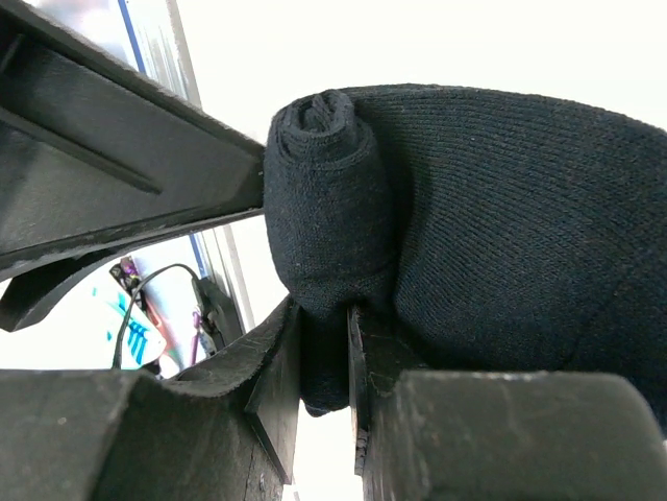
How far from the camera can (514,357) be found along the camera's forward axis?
0.097 metres

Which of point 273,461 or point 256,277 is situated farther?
point 256,277

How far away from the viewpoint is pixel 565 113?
0.256ft

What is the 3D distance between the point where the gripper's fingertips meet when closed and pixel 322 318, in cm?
2.3

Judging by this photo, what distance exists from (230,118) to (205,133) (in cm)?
10.1

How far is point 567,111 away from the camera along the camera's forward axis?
7.8 centimetres

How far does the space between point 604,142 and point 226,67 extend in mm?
157

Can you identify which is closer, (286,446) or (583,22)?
(583,22)

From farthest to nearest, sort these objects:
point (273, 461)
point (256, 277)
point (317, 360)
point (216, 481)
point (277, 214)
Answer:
point (256, 277), point (317, 360), point (277, 214), point (273, 461), point (216, 481)

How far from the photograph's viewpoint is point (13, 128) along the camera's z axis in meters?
0.092

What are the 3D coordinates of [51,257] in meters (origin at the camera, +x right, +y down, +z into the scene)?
(-0.070, 0.002, 0.098)

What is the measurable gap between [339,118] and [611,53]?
2.30 inches

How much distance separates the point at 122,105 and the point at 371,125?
0.202 feet

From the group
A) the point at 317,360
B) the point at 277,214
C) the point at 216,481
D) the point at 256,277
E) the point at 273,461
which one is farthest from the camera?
the point at 256,277

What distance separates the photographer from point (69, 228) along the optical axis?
0.325ft

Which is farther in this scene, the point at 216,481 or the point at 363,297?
the point at 363,297

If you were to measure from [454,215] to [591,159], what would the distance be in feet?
0.103

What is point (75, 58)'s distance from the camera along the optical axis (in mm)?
92

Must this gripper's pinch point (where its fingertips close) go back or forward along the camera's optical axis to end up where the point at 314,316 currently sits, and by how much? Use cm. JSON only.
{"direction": "back", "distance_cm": 2.3}

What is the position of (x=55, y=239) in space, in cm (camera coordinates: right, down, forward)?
(-7.0, -0.2, 9.9)

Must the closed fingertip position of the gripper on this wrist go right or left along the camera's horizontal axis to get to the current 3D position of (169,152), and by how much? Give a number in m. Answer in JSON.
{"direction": "left", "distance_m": 0.038}

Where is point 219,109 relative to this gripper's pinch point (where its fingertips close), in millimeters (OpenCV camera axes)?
(-55, -87, 53)

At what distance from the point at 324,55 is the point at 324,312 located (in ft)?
0.259

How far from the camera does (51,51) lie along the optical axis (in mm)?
92

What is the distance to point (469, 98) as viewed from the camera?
0.299 feet

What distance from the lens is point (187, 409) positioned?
0.148 feet

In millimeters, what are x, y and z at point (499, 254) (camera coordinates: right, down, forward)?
(36, 1, 92)
